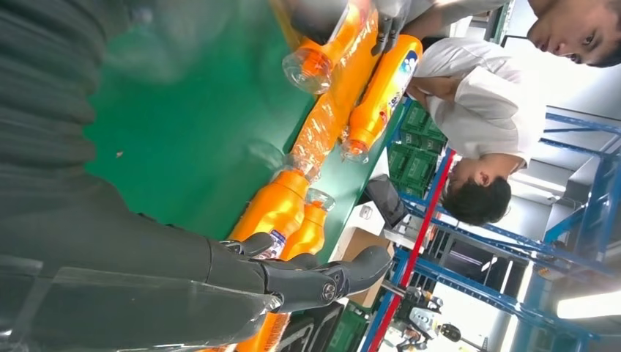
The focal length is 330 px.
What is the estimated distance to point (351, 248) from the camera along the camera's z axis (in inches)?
43.11

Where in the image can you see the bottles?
[278, 210]

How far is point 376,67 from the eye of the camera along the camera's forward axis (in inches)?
27.25

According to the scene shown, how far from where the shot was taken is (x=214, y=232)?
0.45 metres
